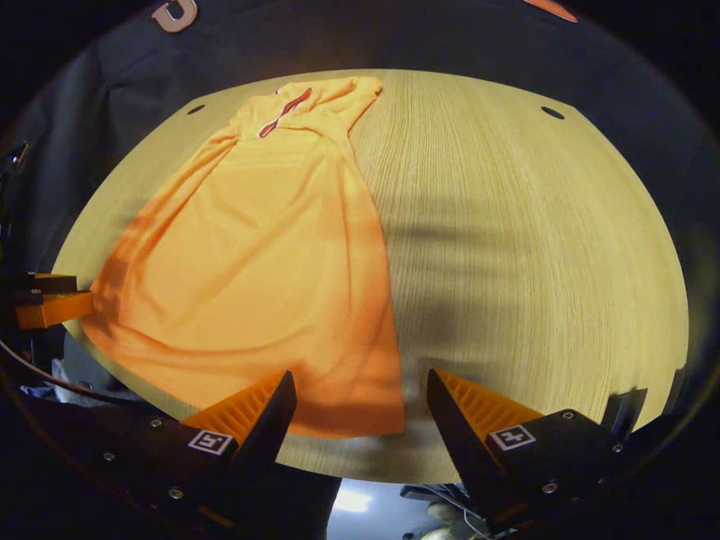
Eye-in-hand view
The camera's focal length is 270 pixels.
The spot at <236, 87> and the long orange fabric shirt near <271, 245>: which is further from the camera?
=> spot at <236, 87>
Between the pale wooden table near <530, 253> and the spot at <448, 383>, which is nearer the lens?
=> spot at <448, 383>
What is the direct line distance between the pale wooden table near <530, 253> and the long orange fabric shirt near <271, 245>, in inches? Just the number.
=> 8.4
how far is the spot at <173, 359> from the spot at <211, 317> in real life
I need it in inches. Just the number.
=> 2.2
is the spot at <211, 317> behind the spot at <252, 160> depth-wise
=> no
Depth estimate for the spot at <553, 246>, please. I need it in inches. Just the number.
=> 7.1
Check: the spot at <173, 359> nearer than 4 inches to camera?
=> no
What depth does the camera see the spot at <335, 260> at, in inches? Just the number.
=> 7.4
